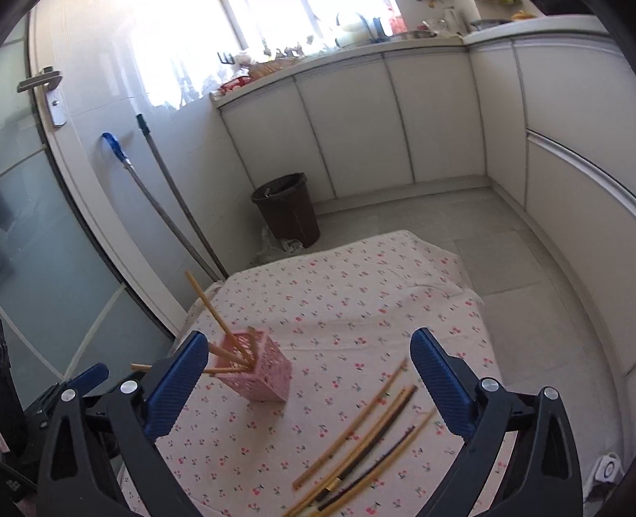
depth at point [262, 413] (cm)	32.5
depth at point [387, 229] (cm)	107.5
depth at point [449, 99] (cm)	84.6
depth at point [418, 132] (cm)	98.2
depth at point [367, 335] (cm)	38.5
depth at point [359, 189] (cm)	122.1
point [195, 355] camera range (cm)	9.0
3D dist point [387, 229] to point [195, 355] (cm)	105.9
